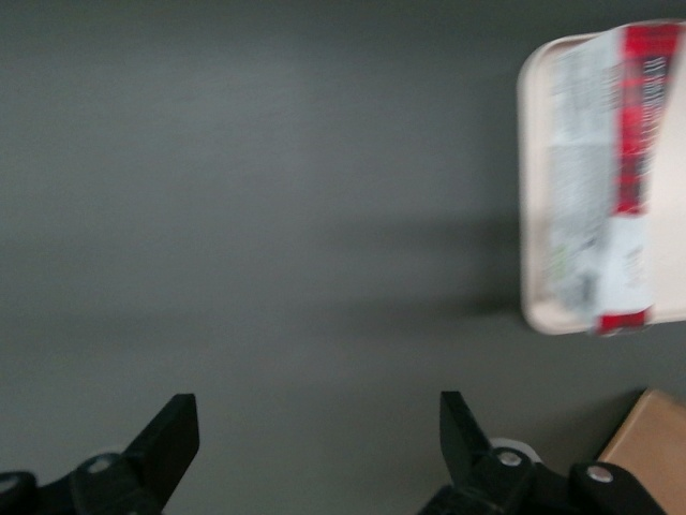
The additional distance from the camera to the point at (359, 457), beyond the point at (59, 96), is 10 cm.
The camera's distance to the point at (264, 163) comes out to 38 cm.
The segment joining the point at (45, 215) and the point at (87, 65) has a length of 14 cm.
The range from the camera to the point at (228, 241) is 40 cm.
